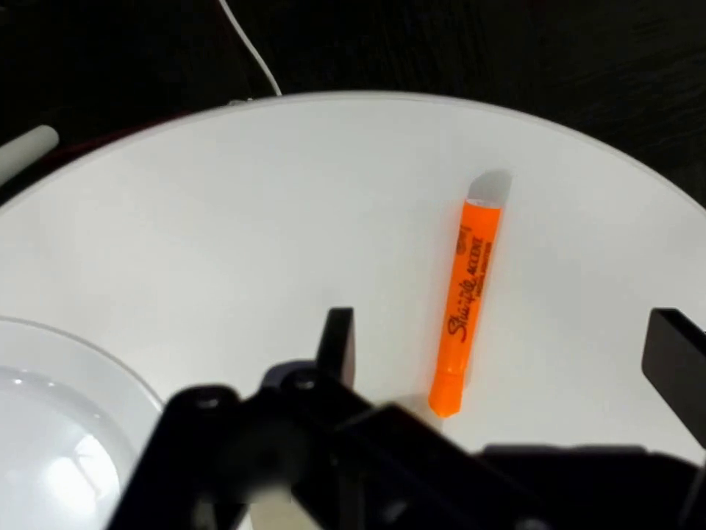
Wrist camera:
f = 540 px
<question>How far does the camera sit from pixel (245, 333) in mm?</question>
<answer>282 mm</answer>
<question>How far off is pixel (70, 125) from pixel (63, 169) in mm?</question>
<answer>796 mm</answer>
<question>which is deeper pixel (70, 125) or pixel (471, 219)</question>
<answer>pixel (70, 125)</answer>
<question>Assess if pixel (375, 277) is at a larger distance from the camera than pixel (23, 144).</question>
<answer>no</answer>
